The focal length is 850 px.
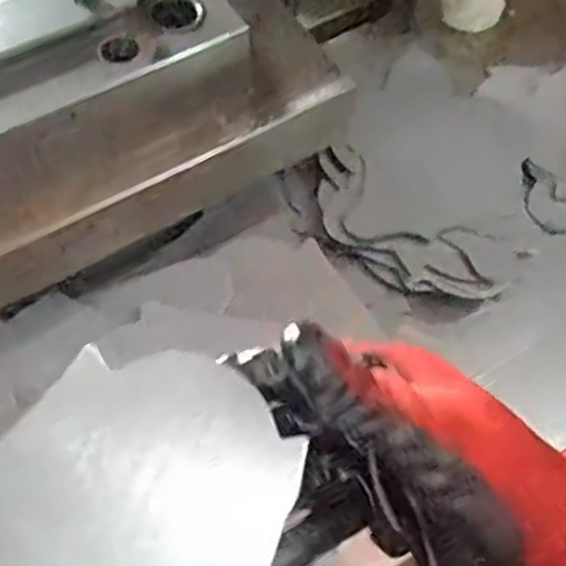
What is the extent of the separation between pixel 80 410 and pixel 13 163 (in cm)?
17.2

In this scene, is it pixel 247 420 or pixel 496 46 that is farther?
pixel 496 46

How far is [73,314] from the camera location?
21.83 inches

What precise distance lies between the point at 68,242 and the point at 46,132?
12.9cm

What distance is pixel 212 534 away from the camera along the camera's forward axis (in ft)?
1.035

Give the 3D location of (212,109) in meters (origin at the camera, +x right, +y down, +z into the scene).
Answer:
(-0.040, -0.099, 0.491)

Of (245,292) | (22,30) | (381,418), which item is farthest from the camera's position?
(245,292)

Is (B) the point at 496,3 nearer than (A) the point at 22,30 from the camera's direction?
No

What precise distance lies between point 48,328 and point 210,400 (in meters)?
0.261

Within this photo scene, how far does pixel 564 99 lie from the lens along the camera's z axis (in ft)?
2.339

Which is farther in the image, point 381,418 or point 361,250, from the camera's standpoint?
point 361,250

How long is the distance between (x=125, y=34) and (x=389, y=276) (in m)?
0.239

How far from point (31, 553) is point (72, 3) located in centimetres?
28.9

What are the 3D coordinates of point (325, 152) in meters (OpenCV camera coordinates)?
(0.031, -0.093, 0.612)

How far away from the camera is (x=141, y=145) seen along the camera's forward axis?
0.474 meters

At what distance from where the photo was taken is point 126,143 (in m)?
0.469

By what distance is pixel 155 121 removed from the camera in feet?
1.551

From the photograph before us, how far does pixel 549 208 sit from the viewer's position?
0.642 m

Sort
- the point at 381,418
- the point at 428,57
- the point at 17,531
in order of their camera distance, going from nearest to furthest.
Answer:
1. the point at 381,418
2. the point at 17,531
3. the point at 428,57

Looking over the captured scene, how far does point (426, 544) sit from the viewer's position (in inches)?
12.84

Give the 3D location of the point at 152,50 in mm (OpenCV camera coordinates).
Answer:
(-69, -124, 458)

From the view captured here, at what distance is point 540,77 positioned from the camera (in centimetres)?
71.5

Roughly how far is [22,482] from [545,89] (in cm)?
55.9
